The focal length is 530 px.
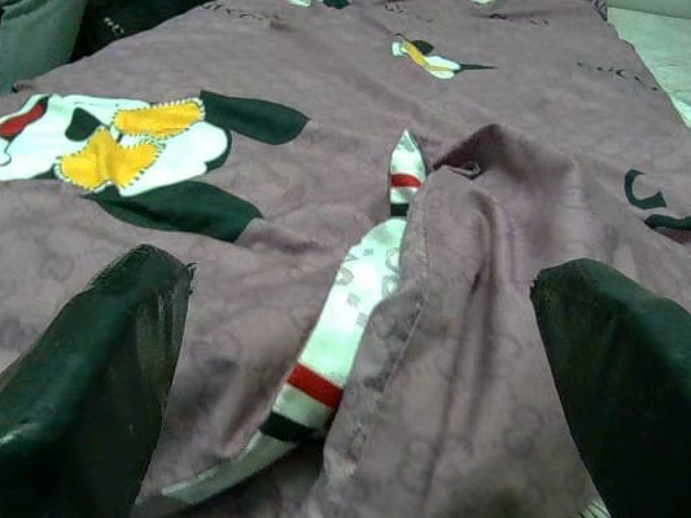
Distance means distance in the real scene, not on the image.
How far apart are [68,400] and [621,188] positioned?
1.304 ft

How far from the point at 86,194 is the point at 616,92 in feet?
1.877

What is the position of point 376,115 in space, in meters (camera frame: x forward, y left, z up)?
(0.469, -0.027, 0.126)

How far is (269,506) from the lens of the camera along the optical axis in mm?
172

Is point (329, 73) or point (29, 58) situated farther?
point (29, 58)

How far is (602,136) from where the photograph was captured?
478 millimetres

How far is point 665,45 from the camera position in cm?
98.4

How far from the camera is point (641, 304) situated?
7.6cm

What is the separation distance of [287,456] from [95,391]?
0.128 meters

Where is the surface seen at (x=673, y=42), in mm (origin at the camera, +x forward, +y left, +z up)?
(1017, -609, 405)

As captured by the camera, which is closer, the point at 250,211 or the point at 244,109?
the point at 250,211

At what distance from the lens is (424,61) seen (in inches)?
25.14

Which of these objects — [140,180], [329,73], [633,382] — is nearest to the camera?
[633,382]

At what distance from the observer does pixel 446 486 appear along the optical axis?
161mm

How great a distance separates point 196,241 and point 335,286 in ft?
0.328

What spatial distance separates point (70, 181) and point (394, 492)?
272 mm

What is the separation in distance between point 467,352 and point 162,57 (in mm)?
494

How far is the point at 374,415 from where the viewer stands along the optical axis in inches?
6.42

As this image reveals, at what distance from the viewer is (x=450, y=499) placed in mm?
161

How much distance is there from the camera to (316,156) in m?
0.387

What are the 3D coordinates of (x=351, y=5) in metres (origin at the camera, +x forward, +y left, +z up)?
(0.837, -0.009, 0.401)

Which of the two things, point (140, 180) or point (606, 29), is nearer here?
point (140, 180)

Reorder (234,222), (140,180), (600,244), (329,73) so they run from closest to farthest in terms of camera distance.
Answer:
(600,244) < (234,222) < (140,180) < (329,73)
